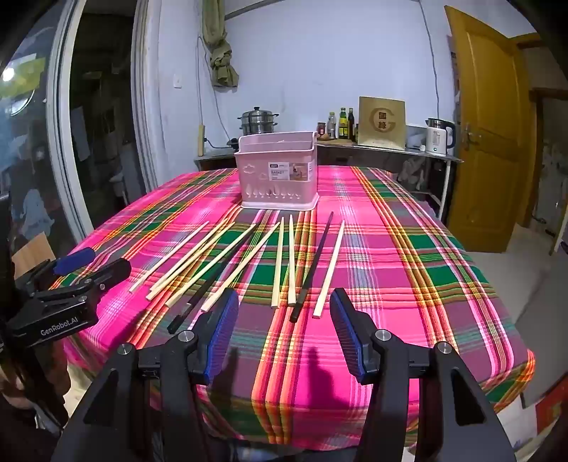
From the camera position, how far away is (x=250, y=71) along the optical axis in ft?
4.718

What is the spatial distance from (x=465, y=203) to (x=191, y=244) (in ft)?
5.583

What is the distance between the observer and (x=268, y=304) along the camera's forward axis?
207 millimetres

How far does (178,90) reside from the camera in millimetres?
1104

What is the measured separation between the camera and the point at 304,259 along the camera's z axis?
0.871ft

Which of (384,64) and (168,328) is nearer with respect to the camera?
(168,328)

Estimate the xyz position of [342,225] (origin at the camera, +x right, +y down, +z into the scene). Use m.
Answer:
(0.092, -0.021, 0.330)

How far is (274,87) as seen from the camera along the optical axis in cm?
148.3

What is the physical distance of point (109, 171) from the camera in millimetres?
2312

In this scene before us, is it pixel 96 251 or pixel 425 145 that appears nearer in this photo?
pixel 96 251

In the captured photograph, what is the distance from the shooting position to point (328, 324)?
0.180 meters

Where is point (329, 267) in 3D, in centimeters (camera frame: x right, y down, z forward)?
(5.4, 3.4, 24.7)

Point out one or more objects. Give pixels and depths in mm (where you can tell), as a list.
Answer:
- pink utensil basket (278, 170): 374 mm
- table (409, 270): 229 mm
- yellow door (490, 118)

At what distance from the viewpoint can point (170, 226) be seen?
379 mm

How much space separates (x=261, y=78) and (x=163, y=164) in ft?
3.498

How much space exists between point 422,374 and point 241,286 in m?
0.198

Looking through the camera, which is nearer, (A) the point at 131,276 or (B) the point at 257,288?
(B) the point at 257,288

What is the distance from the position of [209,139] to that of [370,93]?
1.314 metres
